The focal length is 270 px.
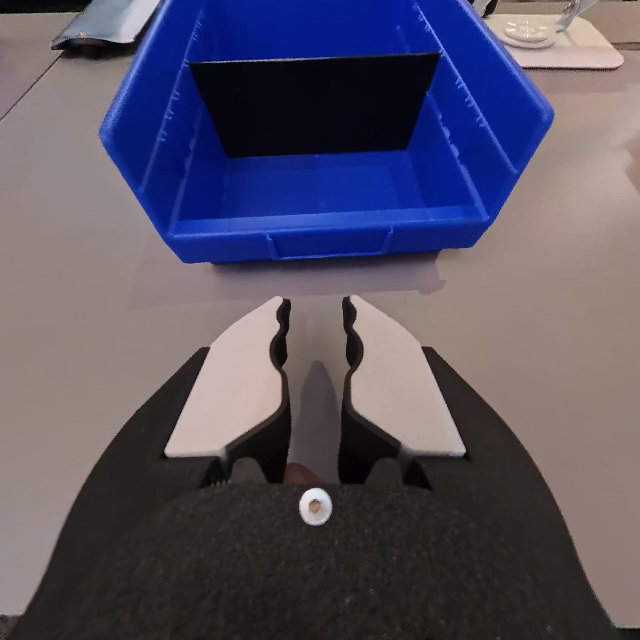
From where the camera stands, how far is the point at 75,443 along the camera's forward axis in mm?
159

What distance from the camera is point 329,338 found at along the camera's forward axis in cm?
18.8

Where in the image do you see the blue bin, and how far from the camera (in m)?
[325, 228], 0.166 m

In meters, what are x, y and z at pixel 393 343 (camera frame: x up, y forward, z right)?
(-0.008, 0.095, 0.026)

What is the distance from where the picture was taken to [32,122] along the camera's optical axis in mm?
308

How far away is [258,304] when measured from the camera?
200 mm

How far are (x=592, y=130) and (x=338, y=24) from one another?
29.6cm

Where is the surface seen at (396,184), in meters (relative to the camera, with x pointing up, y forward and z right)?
(0.128, 0.253, 0.072)

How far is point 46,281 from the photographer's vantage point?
8.29 inches

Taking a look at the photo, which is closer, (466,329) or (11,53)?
(466,329)

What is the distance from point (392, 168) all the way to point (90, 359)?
0.978ft

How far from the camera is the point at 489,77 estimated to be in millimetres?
161

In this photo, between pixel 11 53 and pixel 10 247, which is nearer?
pixel 10 247

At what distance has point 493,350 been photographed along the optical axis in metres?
0.18

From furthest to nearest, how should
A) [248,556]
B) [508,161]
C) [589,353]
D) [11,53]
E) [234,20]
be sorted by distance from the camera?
[11,53]
[234,20]
[589,353]
[508,161]
[248,556]

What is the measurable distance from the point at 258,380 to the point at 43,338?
0.21 m

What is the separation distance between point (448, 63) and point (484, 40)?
3.9cm

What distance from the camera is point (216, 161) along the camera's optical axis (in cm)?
24.3
